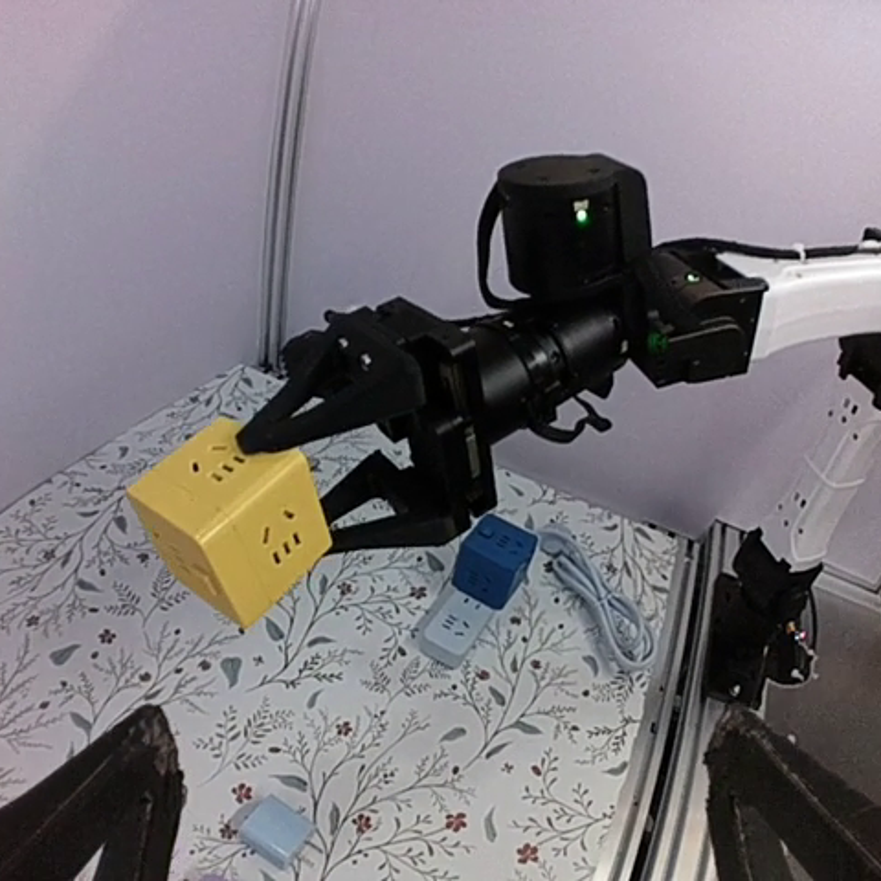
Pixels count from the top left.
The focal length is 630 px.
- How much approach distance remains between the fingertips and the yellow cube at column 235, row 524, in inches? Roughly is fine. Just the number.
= 5
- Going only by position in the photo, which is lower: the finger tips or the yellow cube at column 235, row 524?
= The finger tips
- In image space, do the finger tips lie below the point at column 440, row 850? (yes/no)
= No
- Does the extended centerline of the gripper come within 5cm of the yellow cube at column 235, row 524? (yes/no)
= No
